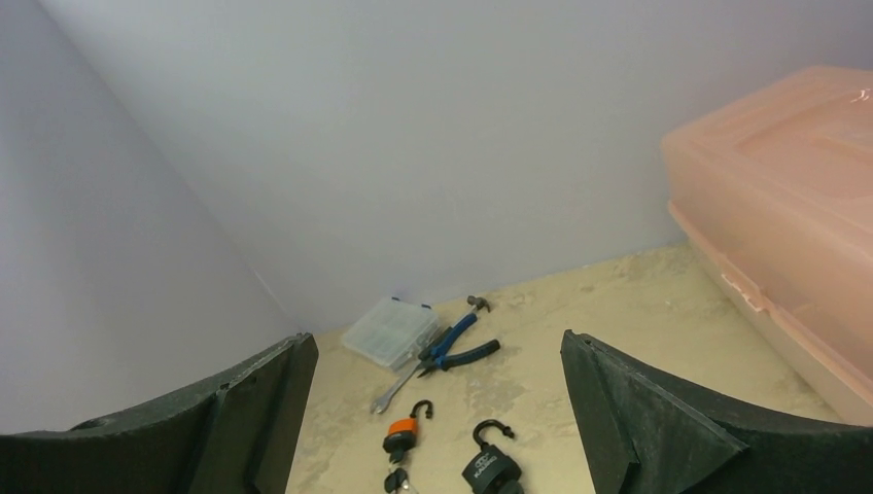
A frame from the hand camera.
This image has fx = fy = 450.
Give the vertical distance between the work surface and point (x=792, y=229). 8.2 inches.
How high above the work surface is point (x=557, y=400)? 0.0 inches.
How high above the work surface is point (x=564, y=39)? 14.0 inches.
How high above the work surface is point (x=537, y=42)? 14.5 inches.
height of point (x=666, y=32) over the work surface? 12.1 inches.
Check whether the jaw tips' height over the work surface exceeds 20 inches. No.
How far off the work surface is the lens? 17.4 inches.
